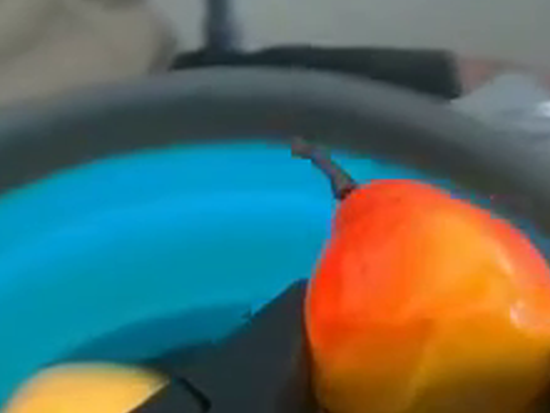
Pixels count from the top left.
The camera's distance to the small orange-red fruit at <429, 332> comes out to 0.083 m.
The z-distance from the camera to the point at <177, 342> is 0.206 m.
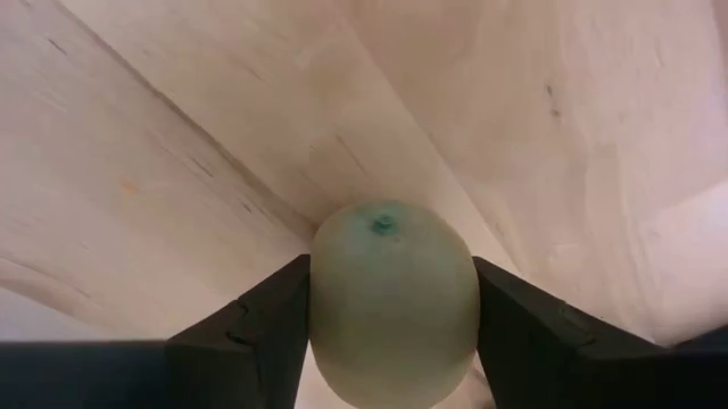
The camera's distance to the point at <496, 72> comes out to 0.099 m.
The z-distance from the camera to the olive-brown oval fruit at <394, 301> is 0.083 m.
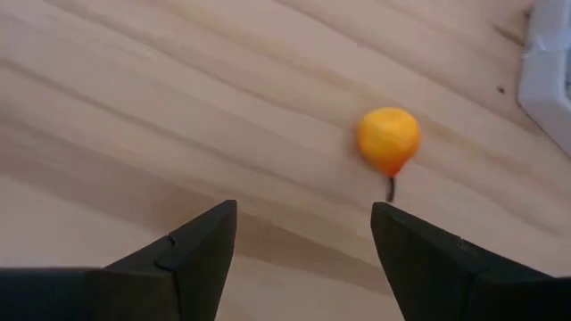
The camera's distance to the small orange fruit at <387, 141> comes out to 0.146 m.
The z-distance from the camera to the point at <277, 198> is 0.159 m.
